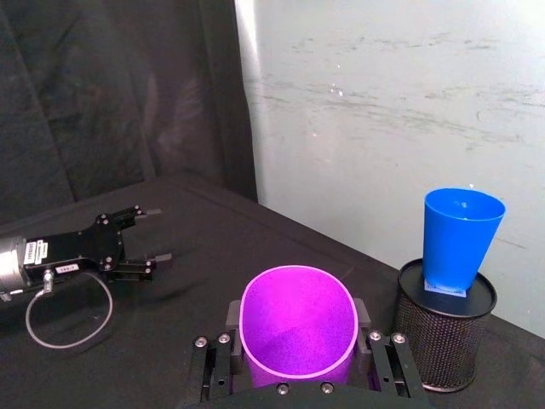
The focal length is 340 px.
Say the depth of the point at x=152, y=105. Answer in cm. Just the number.
81.1

Tell me if the point at x=379, y=19 is nearer to the camera than 40cm. (yes/no)
No

Tell me the distance between the camera and the point at x=37, y=219. Answer in cm. Just the number.
69.9

Give me the range from the camera to the point at x=304, y=285. Answer in cm. Just the number.
16.3

Is the point at x=257, y=303 farther from the camera than the point at x=503, y=185, or is it the other way around?
point at x=503, y=185

Depth to the point at x=443, y=92, please. Answer in cm. Just the number.
60.4

